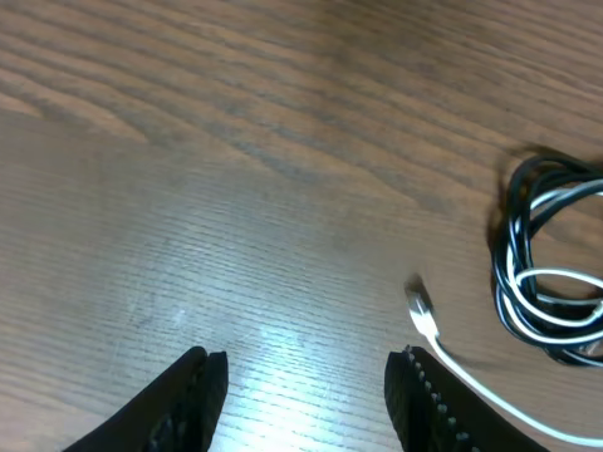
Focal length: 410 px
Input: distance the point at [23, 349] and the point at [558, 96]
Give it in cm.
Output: 36.0 cm.
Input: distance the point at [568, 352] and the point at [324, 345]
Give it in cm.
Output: 15.4 cm.
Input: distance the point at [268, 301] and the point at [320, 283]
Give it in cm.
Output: 3.5 cm.
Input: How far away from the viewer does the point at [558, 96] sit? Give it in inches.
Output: 9.2 in.
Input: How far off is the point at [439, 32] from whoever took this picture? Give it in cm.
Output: 22.6 cm.
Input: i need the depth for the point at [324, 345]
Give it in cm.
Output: 25.9 cm.
